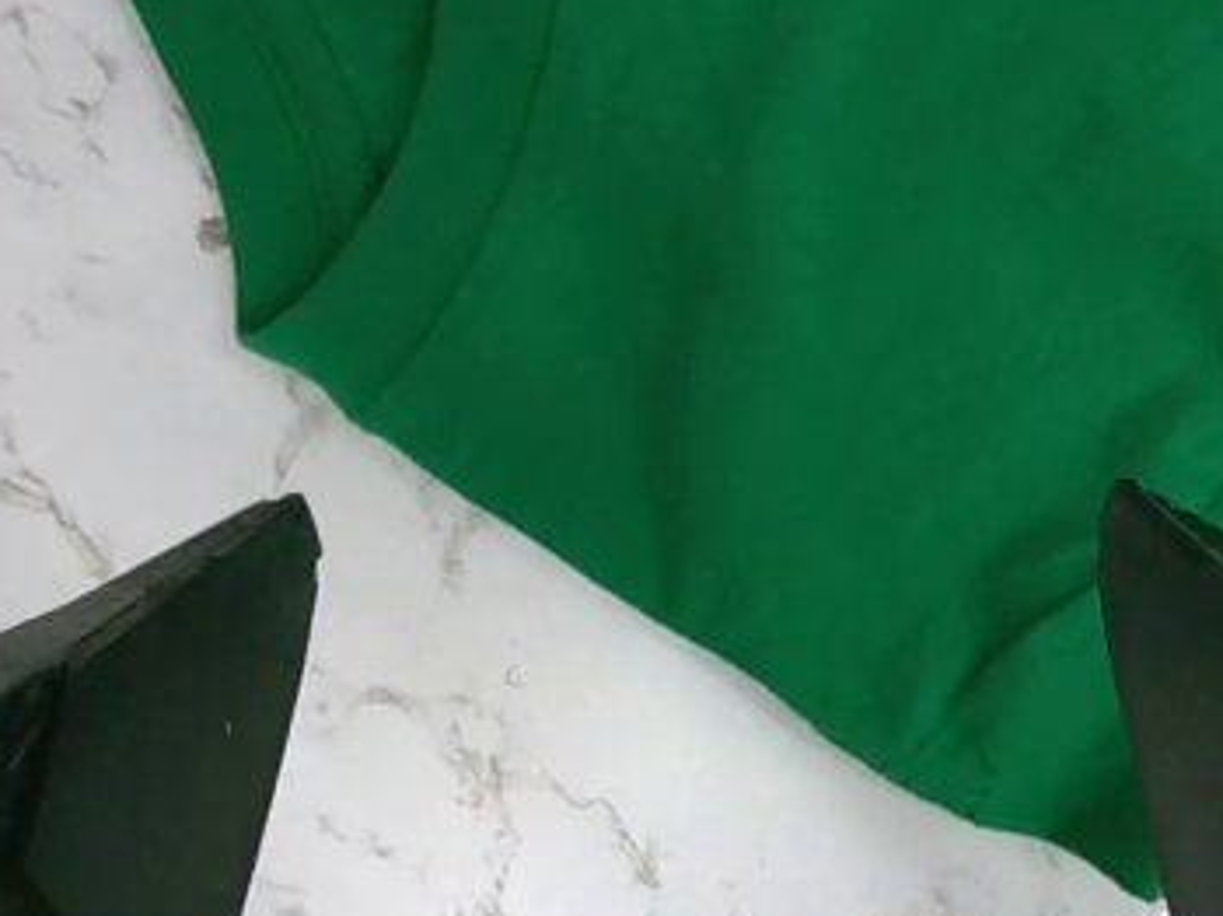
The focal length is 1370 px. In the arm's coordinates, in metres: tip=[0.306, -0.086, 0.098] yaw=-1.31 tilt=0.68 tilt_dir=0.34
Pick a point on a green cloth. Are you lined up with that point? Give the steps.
Green cloth: at (854, 36)
Going straight down, the gripper lands at: (739, 371)
Error right in the image ≈ 0.019 m
Error up in the image ≈ 0.054 m
Image right, in the arm's axes = (cos(yaw), sin(yaw)) = (cos(-1.31), sin(-1.31)) = (0.258, -0.966)
Image up, in the arm's axes = (-sin(yaw), cos(yaw)) = (0.966, 0.258)
Move = error right * image right + error up * image up = 0.019 * (0.258, -0.966) + 0.054 * (0.966, 0.258) = (0.057, -0.004) m
New position = tip + move = (0.306, -0.086) + (0.057, -0.004) = (0.363, -0.090) m
Distance to move = sqrt(0.057^2 + (-0.004)^2) = 0.057 m
Lined up (within 0.02 m)? 0.057 >= 0.02, so no
